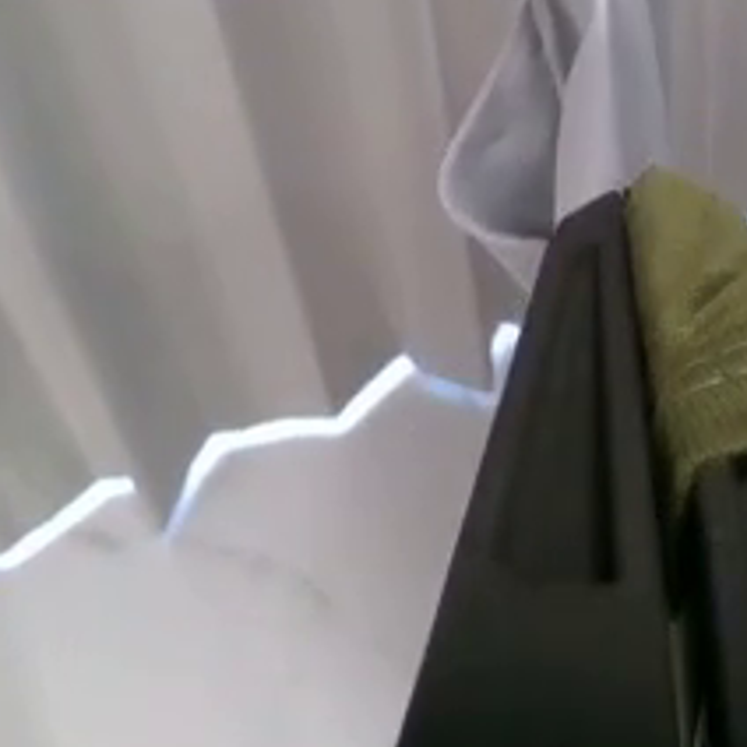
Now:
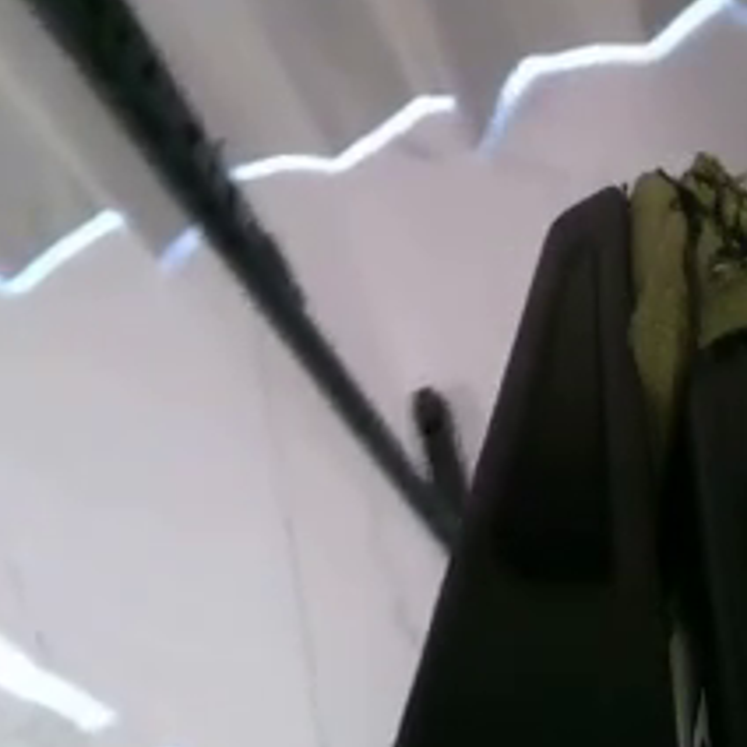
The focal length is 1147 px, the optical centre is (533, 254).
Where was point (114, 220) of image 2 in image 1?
out of view
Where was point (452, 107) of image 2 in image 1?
[135, 491]
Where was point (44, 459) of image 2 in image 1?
out of view
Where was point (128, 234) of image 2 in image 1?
out of view
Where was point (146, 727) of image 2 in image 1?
out of view
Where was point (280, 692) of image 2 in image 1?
out of view
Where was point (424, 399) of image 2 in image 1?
out of view
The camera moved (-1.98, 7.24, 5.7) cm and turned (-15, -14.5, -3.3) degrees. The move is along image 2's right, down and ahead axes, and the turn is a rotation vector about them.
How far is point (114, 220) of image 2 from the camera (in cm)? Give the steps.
Match in image 1: out of view, so can't triangulate
Depth ≈ 138.4 cm
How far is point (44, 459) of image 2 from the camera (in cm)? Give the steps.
Match in image 1: out of view, so can't triangulate
Depth ≈ 122.3 cm
